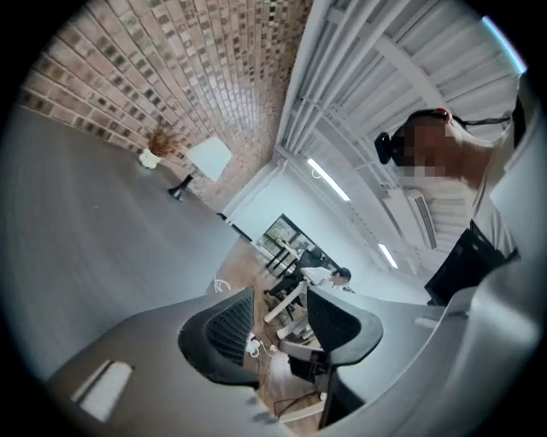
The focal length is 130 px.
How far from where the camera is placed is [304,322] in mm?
1277

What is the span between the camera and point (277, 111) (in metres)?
1.595

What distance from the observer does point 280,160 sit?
10.758ft

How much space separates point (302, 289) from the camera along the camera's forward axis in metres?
1.343

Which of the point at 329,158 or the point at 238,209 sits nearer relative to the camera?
the point at 329,158

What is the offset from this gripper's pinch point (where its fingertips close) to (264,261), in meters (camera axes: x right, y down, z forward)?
(-0.331, 1.080, 3.348)

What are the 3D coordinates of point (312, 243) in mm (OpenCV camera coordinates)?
(1194, 769, 4168)

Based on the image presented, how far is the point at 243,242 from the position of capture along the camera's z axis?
3.399m

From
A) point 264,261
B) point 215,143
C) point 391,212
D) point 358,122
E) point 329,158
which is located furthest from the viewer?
point 264,261

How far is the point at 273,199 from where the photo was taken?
3.764m

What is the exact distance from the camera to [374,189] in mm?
2051

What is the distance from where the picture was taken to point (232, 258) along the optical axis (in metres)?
2.202

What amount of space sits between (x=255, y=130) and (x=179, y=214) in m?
1.703

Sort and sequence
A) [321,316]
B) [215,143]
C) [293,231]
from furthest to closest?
[293,231] > [215,143] > [321,316]

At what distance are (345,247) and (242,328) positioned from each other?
4751 millimetres

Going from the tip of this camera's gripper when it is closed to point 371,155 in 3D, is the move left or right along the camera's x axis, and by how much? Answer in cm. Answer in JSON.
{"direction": "right", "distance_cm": 137.9}

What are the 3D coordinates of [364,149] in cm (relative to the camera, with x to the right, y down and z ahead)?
(140.3, -113.1, 167.8)

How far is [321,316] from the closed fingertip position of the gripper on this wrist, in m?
0.043

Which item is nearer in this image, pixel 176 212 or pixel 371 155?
pixel 176 212

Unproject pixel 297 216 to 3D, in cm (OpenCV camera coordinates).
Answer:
(63.0, -12.7, 390.1)

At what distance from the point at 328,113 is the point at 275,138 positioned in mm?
1300

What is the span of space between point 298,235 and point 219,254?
376.3 cm

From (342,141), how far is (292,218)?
2.472 metres

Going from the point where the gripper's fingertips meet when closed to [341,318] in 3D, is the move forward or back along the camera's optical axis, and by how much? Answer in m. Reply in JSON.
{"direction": "back", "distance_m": 0.047}

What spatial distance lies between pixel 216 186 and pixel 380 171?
2.740 metres

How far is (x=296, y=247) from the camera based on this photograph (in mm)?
4149

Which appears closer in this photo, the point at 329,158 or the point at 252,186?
the point at 329,158
